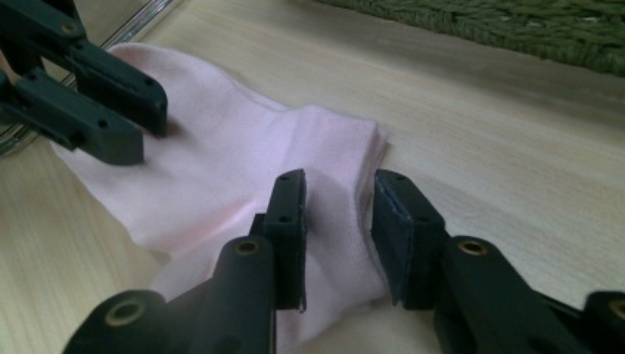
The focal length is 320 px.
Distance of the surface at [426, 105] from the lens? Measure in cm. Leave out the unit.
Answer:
12.8
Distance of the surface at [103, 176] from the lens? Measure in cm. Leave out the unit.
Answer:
13.5
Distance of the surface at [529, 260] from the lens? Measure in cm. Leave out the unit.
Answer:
9.3
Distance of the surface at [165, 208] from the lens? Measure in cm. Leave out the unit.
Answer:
11.8
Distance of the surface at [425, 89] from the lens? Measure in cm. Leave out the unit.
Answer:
13.1
